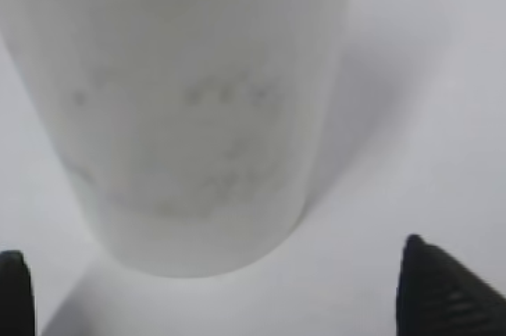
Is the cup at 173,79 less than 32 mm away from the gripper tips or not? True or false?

false

